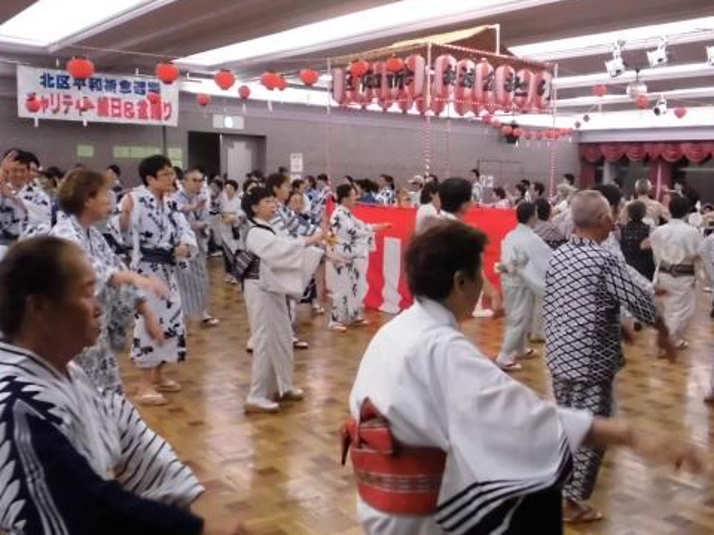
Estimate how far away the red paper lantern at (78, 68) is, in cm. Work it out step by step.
Endpoints: (66, 68), (94, 68)
Actual size ~ 32.3 cm
Size in pixels = 94 - 66 = 28 px
Focal length ~ 740 px
Distance = focal length * actual size / size in pixels = 740 * 32.3 / 28 = 853.6 cm
